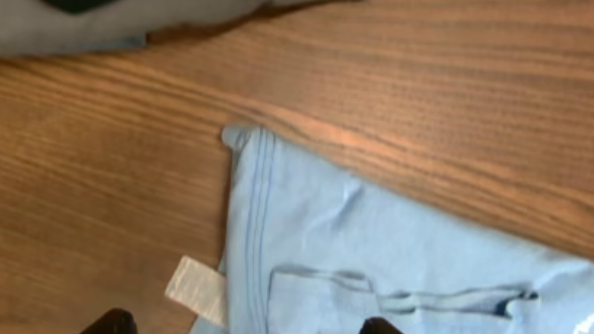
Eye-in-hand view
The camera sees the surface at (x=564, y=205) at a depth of 12.1 inches.
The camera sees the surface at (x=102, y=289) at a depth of 10.5 inches.
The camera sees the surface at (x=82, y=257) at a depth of 10.5 inches.
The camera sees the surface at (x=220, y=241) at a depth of 10.9 inches.
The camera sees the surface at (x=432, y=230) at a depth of 11.3 inches.
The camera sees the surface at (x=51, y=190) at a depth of 10.4 inches.
